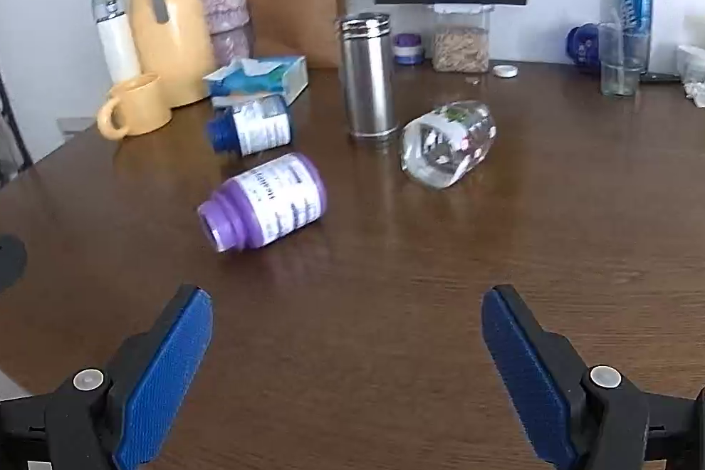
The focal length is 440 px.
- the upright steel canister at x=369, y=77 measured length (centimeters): 14.5
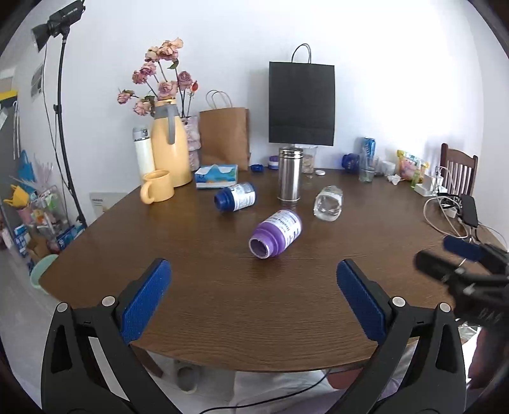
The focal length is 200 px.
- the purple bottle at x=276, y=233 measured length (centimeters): 10.8
